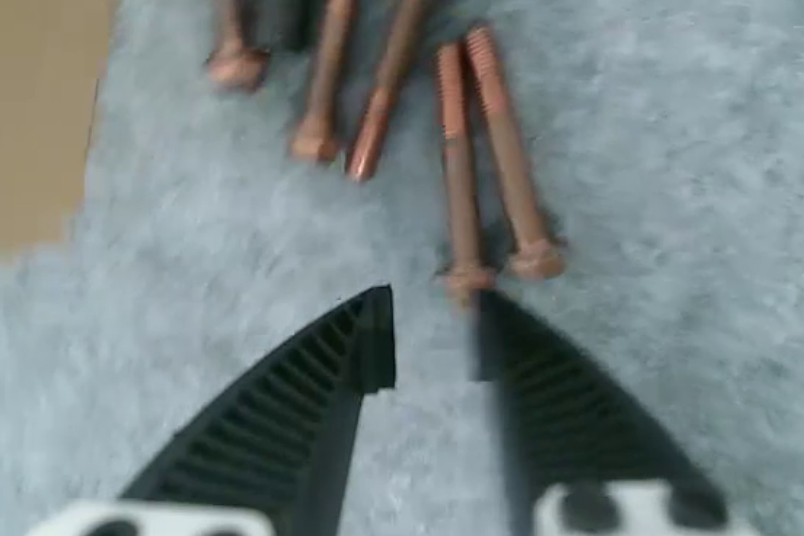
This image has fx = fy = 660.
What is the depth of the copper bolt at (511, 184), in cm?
19.0
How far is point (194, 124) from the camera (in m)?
0.217
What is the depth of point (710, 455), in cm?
19.9
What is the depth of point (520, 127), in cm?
19.8
